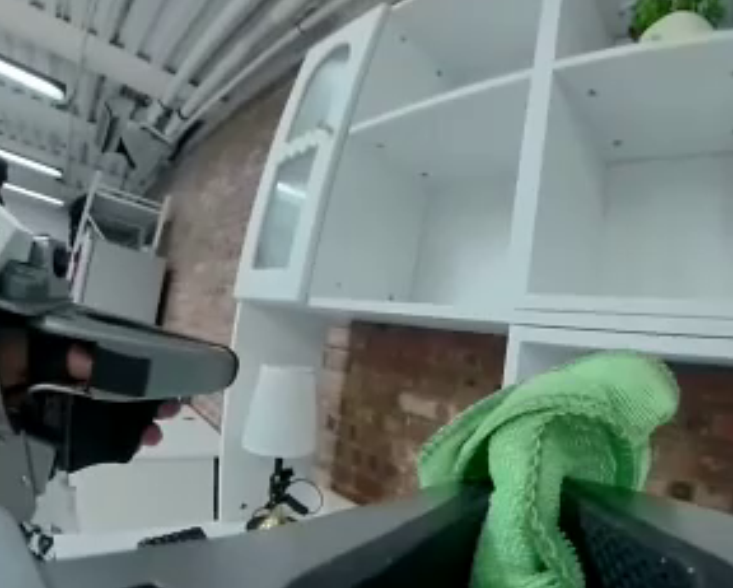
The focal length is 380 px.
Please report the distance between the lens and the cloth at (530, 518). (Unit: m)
0.082 metres
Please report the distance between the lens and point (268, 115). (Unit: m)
2.010 metres
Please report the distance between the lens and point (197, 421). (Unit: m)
1.735 metres
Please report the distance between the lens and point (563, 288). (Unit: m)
0.419 metres
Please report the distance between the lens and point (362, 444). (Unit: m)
0.977 metres
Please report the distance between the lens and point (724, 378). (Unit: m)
0.381 metres
